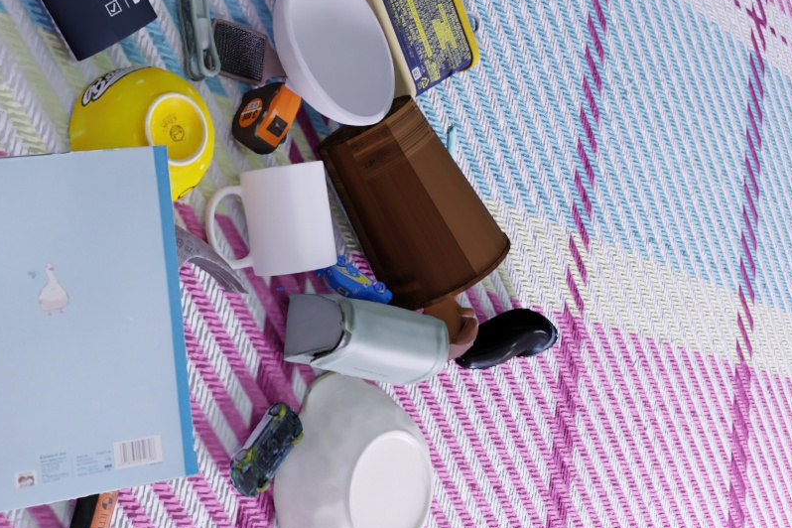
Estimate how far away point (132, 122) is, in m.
0.689
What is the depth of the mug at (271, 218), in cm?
79.3
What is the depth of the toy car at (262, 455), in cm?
79.4
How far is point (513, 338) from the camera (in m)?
0.966
